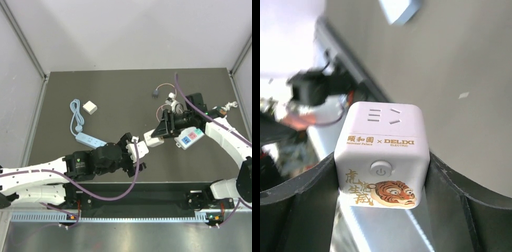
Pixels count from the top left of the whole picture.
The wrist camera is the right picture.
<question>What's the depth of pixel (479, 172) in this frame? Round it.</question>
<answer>Its depth is about 11 inches.</answer>
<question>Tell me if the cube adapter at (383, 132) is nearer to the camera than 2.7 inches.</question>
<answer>nope</answer>
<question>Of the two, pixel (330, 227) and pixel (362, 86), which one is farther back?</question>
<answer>Pixel (362, 86) lies farther out.</answer>
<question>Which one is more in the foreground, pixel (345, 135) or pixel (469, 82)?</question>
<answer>Pixel (345, 135), I think.</answer>
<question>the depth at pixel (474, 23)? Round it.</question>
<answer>10 inches or so.</answer>
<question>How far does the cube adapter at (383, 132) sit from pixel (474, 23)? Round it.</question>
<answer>About 8 inches apart.</answer>
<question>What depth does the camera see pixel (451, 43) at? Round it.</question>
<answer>Somewhere near 11 inches.</answer>
